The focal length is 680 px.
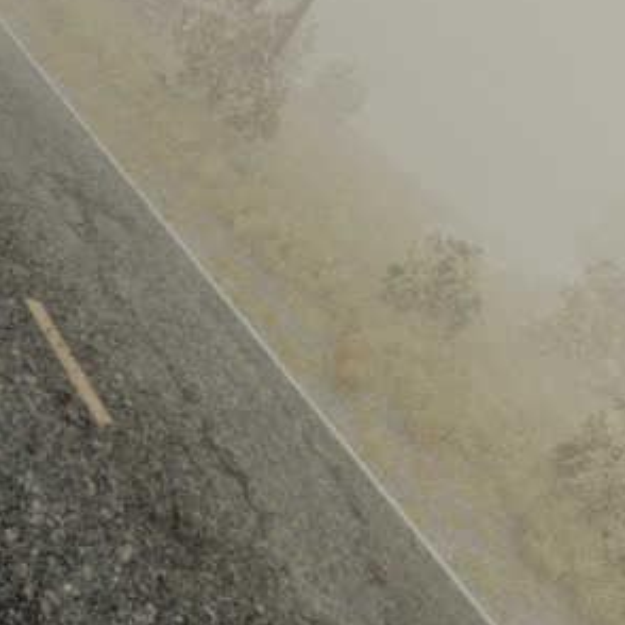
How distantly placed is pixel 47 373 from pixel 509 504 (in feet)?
24.2

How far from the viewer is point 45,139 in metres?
10.6

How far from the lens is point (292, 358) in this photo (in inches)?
399

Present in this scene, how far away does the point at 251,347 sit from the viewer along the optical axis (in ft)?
30.6

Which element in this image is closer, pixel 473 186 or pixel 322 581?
pixel 322 581

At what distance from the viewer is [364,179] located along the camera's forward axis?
24314mm

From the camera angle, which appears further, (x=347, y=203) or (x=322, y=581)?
(x=347, y=203)

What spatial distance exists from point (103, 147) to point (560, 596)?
33.6 ft

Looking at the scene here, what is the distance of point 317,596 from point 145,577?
5.77 ft

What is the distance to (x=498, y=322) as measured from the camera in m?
19.5

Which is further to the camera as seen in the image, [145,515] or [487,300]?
[487,300]

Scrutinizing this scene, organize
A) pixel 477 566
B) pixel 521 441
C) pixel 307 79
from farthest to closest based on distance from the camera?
pixel 307 79 → pixel 521 441 → pixel 477 566

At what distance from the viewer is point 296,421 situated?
27.5 feet

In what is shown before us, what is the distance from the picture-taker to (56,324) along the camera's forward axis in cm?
678

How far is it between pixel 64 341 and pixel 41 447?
5.20 feet

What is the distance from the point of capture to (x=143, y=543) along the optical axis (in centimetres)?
517

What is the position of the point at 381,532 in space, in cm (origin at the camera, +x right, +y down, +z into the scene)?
(74, 247, 757)

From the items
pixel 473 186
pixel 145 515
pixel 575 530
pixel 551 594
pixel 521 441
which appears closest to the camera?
pixel 145 515

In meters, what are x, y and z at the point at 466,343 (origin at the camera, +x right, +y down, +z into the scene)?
(3.53, 0.78, 16.52)

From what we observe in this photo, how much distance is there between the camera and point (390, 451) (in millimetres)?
9696

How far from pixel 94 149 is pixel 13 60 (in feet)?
9.89

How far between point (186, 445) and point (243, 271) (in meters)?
5.77

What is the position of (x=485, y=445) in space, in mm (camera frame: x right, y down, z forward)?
(3090, 2460, 12724)
